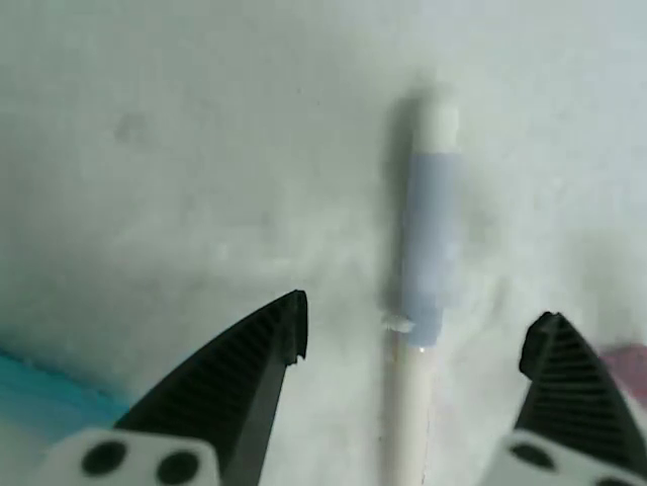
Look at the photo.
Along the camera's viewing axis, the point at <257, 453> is 10.0 cm out.
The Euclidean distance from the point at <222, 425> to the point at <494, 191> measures 11.9 cm.
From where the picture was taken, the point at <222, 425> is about 8.7 cm away.
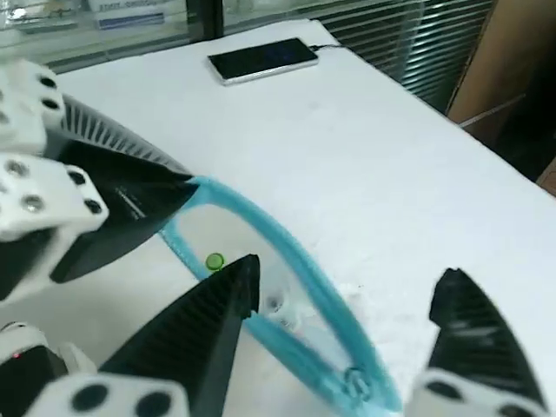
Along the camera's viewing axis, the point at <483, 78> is 110.0 cm out.
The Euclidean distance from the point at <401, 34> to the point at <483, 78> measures 39.2 cm.
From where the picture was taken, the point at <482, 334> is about 9.3 cm away.
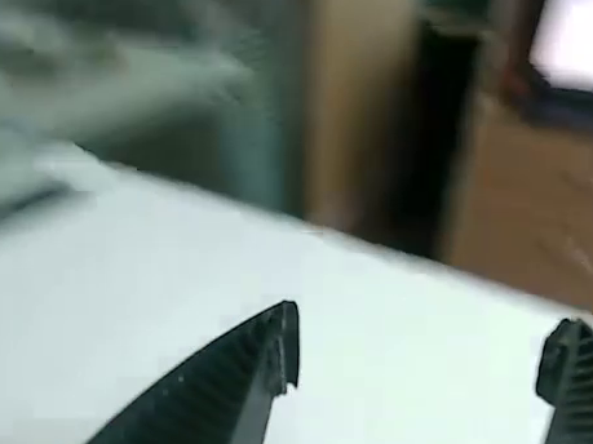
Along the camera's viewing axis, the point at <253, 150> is 114.6 cm out.
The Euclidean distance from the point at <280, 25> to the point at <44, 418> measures 85.1 cm.
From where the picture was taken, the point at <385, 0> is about 131.9 cm away.
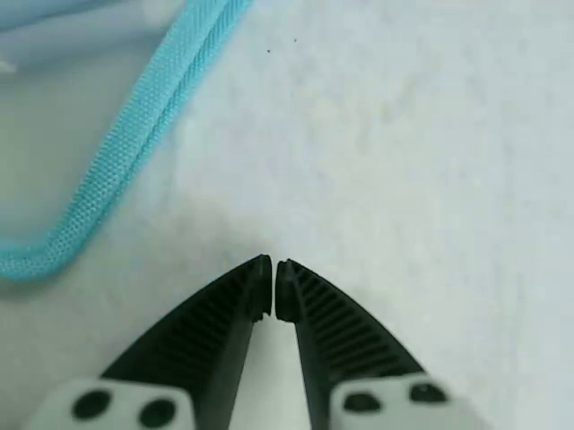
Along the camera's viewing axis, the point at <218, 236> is 16.2 cm out.
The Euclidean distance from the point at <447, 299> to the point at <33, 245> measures 16.3 cm.
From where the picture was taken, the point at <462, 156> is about 17.0 cm away.
